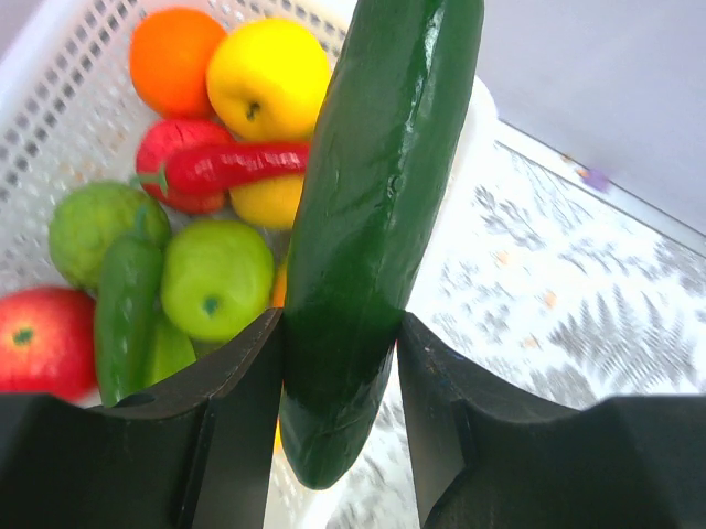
The camera sees the point at <480, 429> at a depth of sixty-one millimetres.
Of the point at <174, 27> and the point at <389, 434>, nearest the camera position is the point at <174, 27>.
In this image, the depth of the point at <698, 189> is roughly three hundred eighty-four millimetres.
The difference in camera distance, the point at <297, 405> minus the point at <406, 131>, is thirty-eight millimetres.
Going straight from the point at <698, 189> to the point at <389, 434> covers three hundred fifty-one millimetres.
The distance from the point at <174, 27> to the point at <137, 401> is two hundred eighty millimetres.
